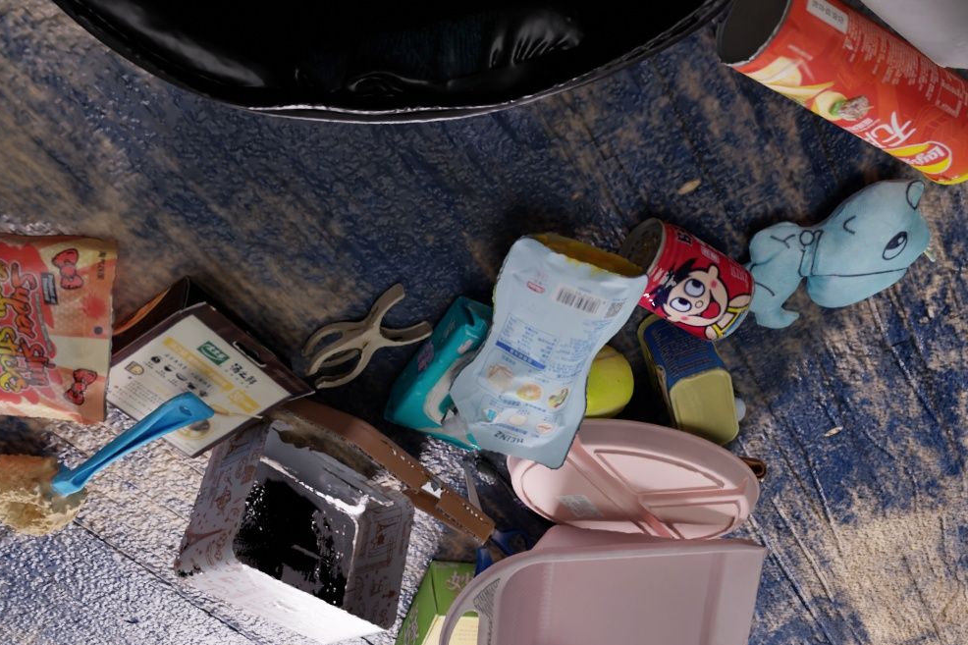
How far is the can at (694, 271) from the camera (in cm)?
69.7
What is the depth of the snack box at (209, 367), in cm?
67.2
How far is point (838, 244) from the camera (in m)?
0.706
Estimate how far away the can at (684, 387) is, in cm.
76.5
